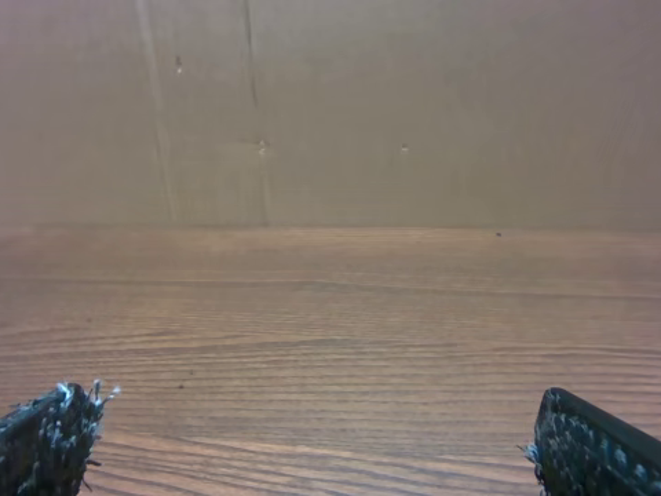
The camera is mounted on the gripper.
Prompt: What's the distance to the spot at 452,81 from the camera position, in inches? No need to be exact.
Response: 22

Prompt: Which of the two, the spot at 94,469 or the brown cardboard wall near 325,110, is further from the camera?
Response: brown cardboard wall near 325,110

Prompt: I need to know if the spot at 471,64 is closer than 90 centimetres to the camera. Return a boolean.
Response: true

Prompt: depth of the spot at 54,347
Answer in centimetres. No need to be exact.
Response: 41

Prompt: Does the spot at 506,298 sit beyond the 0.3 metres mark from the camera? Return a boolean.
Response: true

